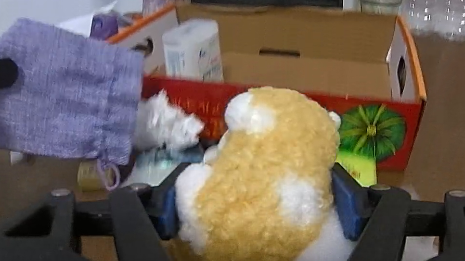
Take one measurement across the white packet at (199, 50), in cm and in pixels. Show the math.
Real size ~ 6.0 cm
Edges: (163, 54), (220, 48)
Size in pixels = sqrt((220 - 163)**2 + (54 - 48)**2) = 57 px
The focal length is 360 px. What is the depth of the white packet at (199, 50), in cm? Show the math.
Depth = focal length * real size / size in pixels = 360 * 6.0 / 57 = 37.9 cm
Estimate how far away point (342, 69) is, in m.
0.460
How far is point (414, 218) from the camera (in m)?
0.087
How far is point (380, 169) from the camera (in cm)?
28.6
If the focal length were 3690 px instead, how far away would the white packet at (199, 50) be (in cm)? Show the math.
Depth = focal length * real size / size in pixels = 3690 * 6.0 / 57 = 388.4 cm
